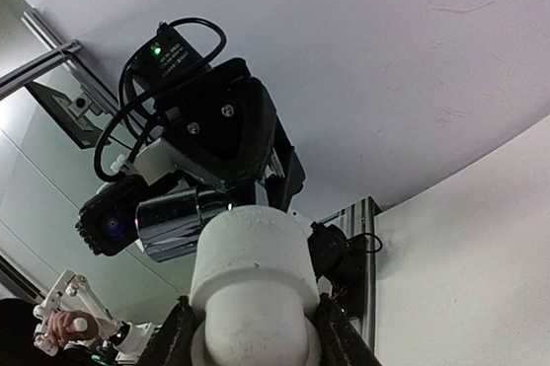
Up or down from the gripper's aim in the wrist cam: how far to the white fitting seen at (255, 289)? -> 0.8 inches up.
